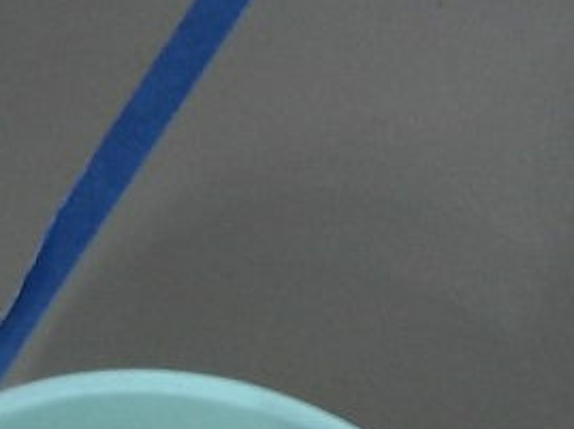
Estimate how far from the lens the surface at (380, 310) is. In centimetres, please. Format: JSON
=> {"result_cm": 18.7}
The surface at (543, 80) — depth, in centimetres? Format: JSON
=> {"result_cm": 18.4}
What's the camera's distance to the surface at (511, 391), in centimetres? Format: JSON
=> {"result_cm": 17.8}
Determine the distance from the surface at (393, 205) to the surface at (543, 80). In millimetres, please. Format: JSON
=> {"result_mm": 37}
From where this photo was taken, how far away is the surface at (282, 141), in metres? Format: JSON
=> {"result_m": 0.197}
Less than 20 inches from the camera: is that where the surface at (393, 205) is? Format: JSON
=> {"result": true}
